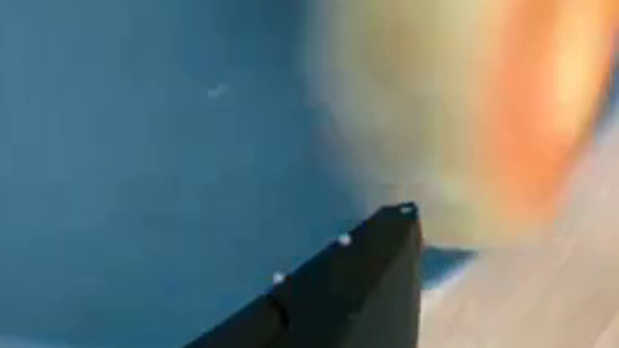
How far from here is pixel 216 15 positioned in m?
0.144

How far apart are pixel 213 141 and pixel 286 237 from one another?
0.024m

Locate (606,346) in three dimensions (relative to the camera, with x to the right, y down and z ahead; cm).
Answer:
(12.0, 7.1, 29.8)

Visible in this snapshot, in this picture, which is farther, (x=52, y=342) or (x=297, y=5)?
(x=297, y=5)

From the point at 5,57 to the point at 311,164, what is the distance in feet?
0.198

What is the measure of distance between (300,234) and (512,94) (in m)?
0.058

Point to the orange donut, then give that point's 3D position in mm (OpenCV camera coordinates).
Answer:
[484, 5], at (26, -25, 111)

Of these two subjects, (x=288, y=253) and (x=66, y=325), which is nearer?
(x=66, y=325)

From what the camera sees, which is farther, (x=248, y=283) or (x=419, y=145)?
(x=248, y=283)

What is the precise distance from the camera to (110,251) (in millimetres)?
140

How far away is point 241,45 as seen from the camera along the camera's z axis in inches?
5.91

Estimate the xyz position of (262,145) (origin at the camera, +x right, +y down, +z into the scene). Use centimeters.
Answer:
(-0.9, -0.6, 15.8)

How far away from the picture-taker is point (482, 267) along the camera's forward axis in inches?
8.86

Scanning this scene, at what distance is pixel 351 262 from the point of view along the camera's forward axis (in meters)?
0.086

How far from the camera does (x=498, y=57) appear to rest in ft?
0.378

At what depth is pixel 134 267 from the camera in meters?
0.142

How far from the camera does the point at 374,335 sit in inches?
3.18
